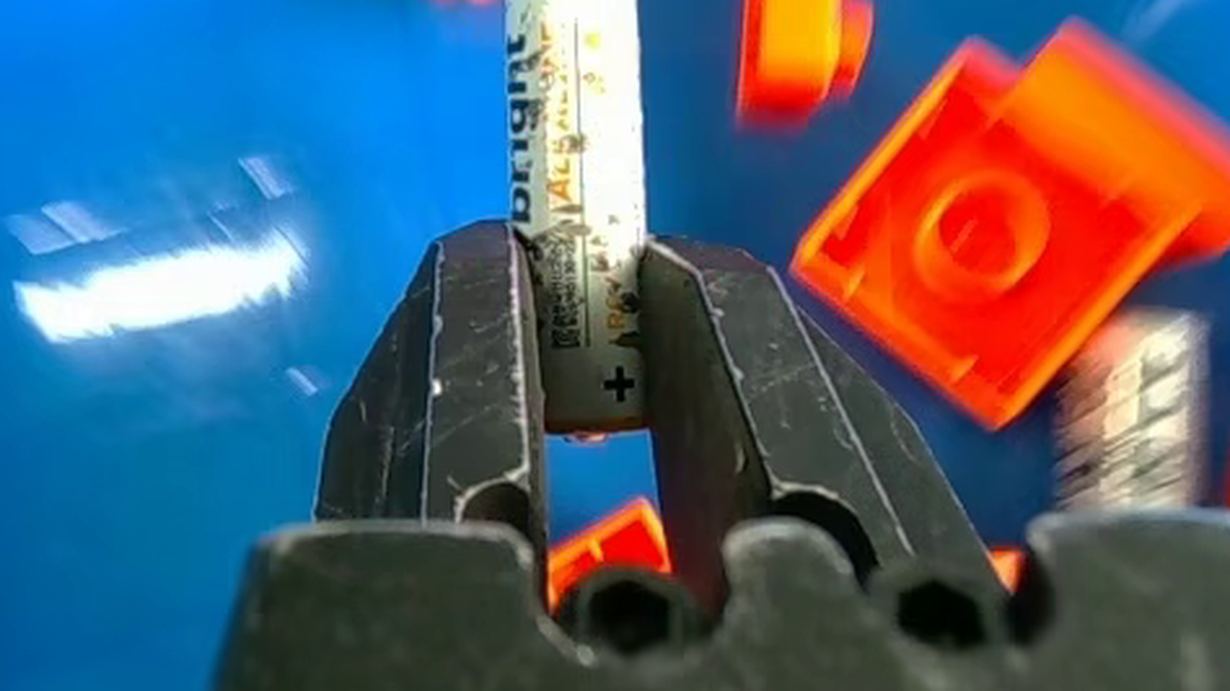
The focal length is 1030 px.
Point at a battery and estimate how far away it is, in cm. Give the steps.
Pixel: (573, 9)
Edges: (510, 198), (642, 193)
Size in pixels = √((642 − 510)² + (198 − 193)²) = 132 px
Physical size ≈ 1.4 cm
Distance = focal length × physical size / size in pixels = 1030 × 1.4 / 132 = 10.9 cm
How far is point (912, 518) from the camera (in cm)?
6.6
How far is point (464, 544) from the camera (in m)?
0.060
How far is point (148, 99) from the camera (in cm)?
16.3
